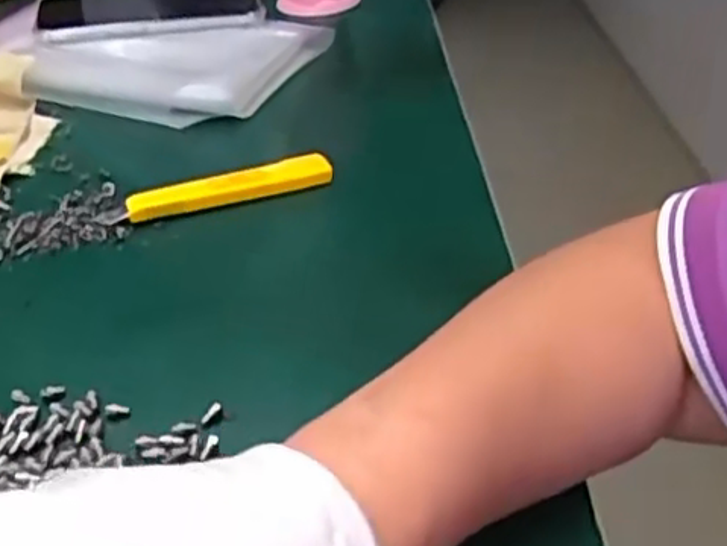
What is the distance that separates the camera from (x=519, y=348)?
327 millimetres

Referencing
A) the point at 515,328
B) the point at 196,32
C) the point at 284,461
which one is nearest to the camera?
the point at 284,461

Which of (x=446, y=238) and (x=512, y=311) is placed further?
(x=446, y=238)

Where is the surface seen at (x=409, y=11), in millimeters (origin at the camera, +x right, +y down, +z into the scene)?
(36, -207, 722)

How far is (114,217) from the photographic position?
48.7 centimetres

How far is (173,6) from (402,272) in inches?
14.07

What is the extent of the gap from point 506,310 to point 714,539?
456 mm

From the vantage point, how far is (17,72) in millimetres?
590

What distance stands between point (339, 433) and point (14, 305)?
0.239 m

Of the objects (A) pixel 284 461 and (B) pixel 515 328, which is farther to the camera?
(B) pixel 515 328

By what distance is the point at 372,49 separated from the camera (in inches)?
26.84

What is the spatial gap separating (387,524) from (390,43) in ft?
1.621

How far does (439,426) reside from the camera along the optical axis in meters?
0.271

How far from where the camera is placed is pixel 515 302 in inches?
13.90

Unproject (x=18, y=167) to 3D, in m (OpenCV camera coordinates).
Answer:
(-0.208, -0.063, 0.535)

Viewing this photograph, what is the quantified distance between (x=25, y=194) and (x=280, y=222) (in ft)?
0.494

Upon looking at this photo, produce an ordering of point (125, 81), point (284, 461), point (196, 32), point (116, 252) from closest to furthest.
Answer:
point (284, 461), point (116, 252), point (125, 81), point (196, 32)

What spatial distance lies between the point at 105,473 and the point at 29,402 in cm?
15.2

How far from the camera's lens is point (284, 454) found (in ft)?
0.845

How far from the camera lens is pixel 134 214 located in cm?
48.5

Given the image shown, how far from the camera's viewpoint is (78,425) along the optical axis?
370 millimetres

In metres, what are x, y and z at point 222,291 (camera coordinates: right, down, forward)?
(-0.073, 0.010, 0.473)

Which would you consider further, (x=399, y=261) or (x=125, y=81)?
(x=125, y=81)
